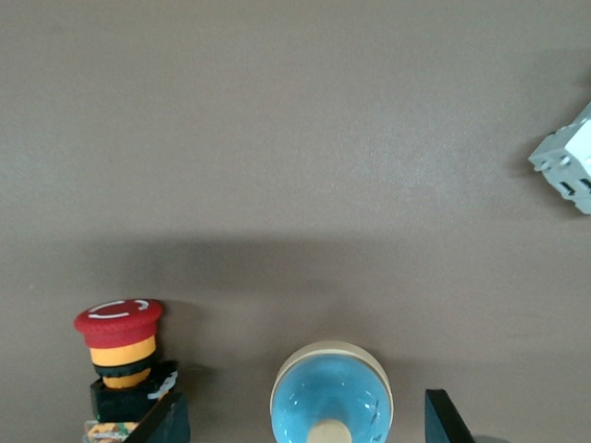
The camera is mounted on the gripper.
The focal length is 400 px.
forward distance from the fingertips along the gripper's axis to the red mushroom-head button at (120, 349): 0.9 inches
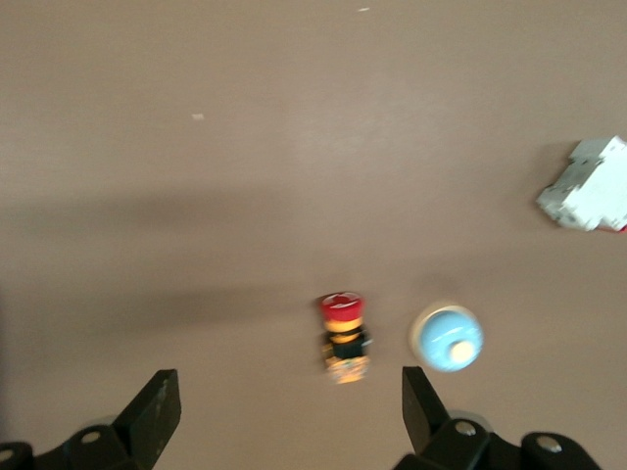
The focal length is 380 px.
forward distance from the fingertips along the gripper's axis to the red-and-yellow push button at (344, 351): 6.8 inches
